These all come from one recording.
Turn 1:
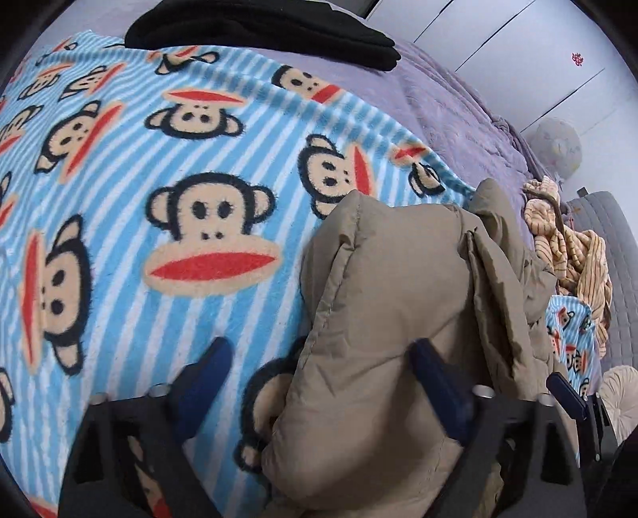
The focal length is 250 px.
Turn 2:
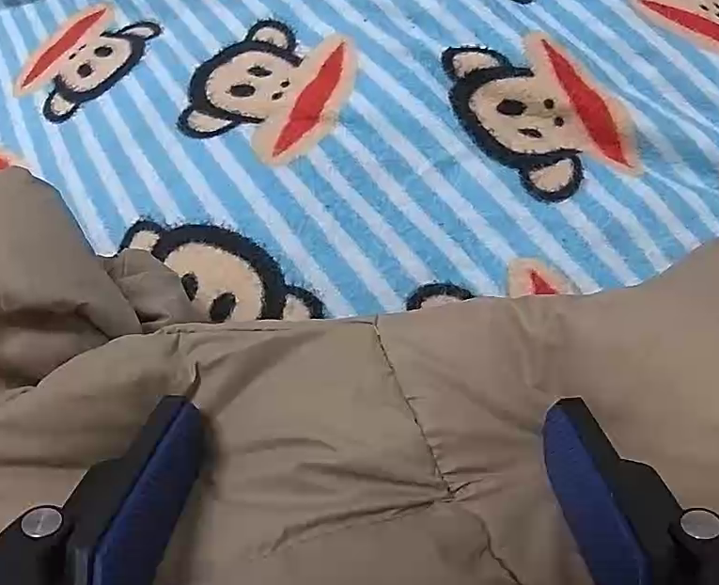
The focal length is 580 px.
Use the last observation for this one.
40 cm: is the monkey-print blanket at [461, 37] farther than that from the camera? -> No.
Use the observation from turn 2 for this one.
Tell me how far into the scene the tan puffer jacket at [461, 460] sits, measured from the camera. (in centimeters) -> 12.0 cm.
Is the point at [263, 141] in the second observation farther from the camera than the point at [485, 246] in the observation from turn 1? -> Yes.
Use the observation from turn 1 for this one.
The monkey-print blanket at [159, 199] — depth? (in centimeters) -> 11.3 cm.
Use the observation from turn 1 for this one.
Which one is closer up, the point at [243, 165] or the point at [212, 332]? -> The point at [212, 332].
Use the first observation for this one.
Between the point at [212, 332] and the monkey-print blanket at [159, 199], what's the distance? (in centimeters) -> 8.1 cm.
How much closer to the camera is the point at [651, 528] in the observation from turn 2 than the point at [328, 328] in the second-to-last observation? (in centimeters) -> 3.0 cm.
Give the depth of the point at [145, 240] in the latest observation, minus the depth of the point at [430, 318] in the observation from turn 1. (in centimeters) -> 9.9 cm.
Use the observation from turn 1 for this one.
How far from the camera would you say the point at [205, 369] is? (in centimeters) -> 8.3 cm.
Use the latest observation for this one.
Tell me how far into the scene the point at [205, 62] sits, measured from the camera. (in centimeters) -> 25.2 cm.
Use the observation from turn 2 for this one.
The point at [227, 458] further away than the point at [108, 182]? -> No.
